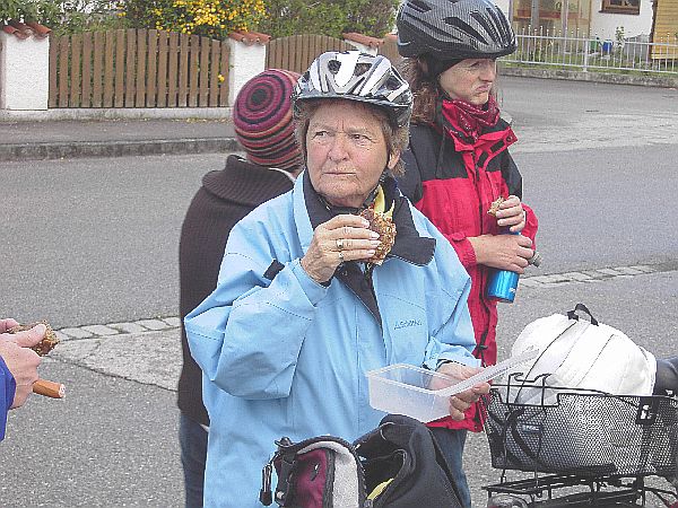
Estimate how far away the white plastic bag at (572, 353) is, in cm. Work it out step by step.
Opposite edges: (510, 372), (656, 359)
True span ~ 37.1 cm
Span in pixels = sqrt((656 - 510)**2 + (372 - 359)**2) = 147 px
Focal length ~ 1300 px
Distance = focal length * true span / span in pixels = 1300 * 37.1 / 147 = 328.1 cm
